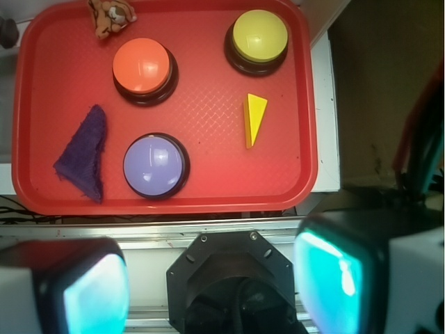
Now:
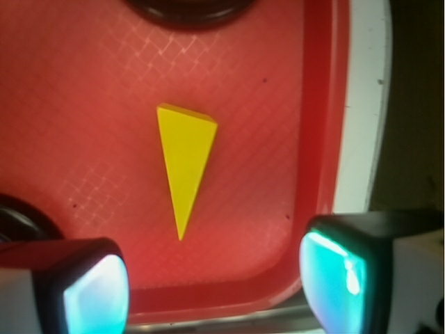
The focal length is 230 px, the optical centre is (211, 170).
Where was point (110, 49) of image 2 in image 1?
[225, 82]
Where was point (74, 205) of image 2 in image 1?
[199, 142]
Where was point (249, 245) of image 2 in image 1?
[279, 171]
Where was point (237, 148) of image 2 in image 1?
[272, 122]
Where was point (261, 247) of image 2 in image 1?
[285, 173]
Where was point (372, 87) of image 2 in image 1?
[328, 101]
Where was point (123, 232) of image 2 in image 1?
[219, 158]
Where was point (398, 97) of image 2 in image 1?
[341, 105]
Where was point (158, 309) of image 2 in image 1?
[232, 203]
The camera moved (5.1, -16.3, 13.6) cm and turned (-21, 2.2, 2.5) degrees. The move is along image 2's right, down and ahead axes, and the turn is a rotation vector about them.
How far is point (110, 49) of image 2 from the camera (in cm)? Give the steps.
In image 1: (225, 82)
Lens distortion: small
With the camera's turn undone = (225, 82) rotated by (21, -2.2, -2.5) degrees = (211, -37)
Shift in x = 211 − 110 = 101 px
Pixels from centre = 211 − 211 = 0 px
Depth = (focal length × move right − pixels from centre × move ahead) / shift = (230 × 5.1 − 0 × 13.6) / 101 = (1173 − 0) / 101 = 1173 / 101 = 11.6 cm
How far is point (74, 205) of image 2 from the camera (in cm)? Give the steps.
In image 1: (199, 142)
Lens distortion: small
With the camera's turn undone = (199, 142) rotated by (21, -2.2, -2.5) degrees = (185, 49)
Shift in y = 49 − 205 = -156 px
Pixels from centre = 49 − 170 = -121 px
Depth = (focal length × move down − pixels from centre × move ahead) / shift = (230 × (-16.3) − (-121) × 13.6) / (-156) = (-3749 − (-1645.6)) / (-156) = -2103.4 / (-156) = 13.5 cm
